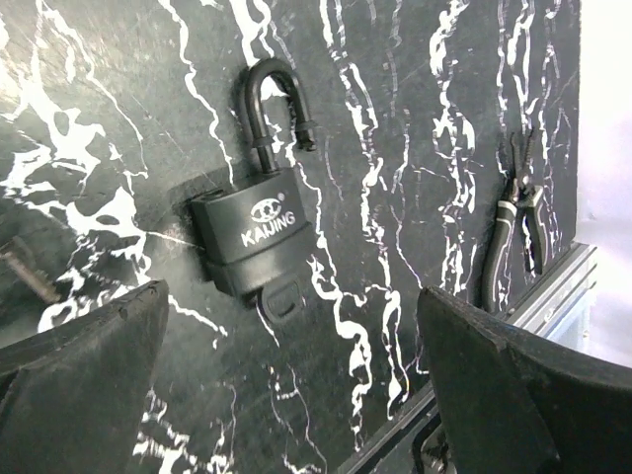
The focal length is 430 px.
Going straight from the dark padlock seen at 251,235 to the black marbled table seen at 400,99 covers 0.152 m.
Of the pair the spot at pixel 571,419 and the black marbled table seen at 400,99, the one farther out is the black marbled table seen at 400,99.
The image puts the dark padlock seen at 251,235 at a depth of 0.199 m.
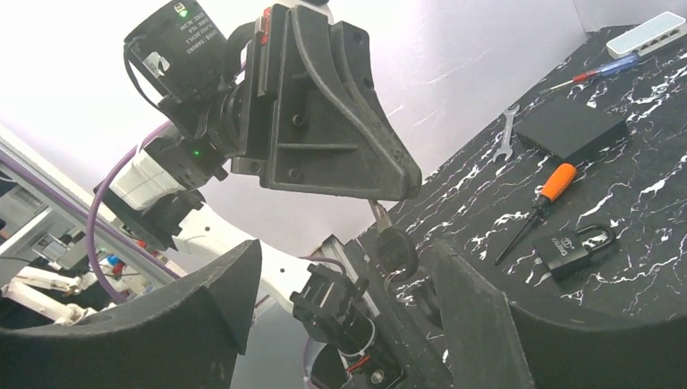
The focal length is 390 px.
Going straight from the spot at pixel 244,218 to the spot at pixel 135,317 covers 0.745 m.
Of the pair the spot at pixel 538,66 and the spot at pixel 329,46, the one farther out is the spot at pixel 538,66.
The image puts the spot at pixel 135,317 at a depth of 0.075 m.
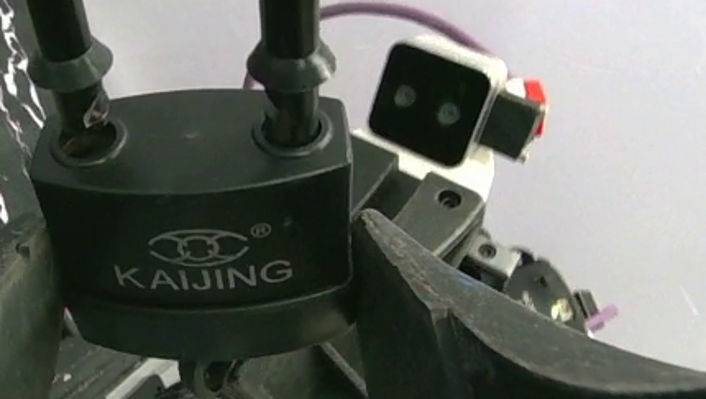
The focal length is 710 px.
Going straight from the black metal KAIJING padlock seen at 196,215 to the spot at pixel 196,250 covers 0.007 m.
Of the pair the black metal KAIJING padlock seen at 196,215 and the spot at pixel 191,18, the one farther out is the spot at pixel 191,18.
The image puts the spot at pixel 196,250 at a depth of 0.111 m.
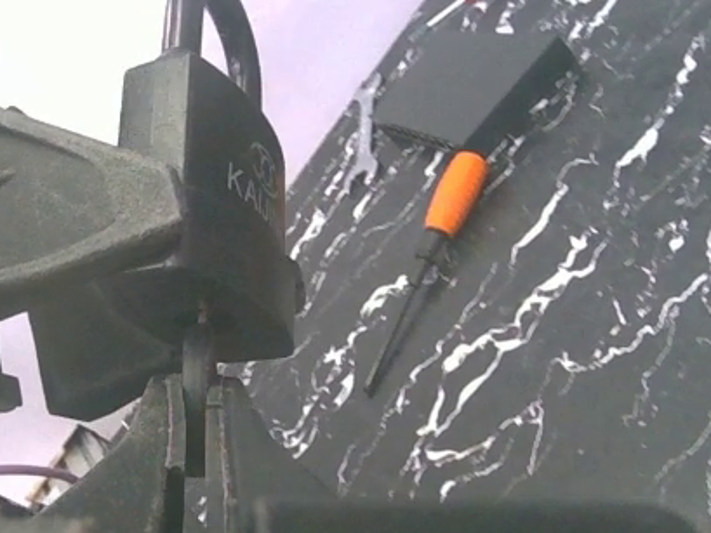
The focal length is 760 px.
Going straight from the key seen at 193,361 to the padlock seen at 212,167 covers 0.036 m.
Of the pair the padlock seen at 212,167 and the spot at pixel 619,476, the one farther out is the spot at pixel 619,476.
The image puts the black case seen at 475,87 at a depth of 0.594 m.
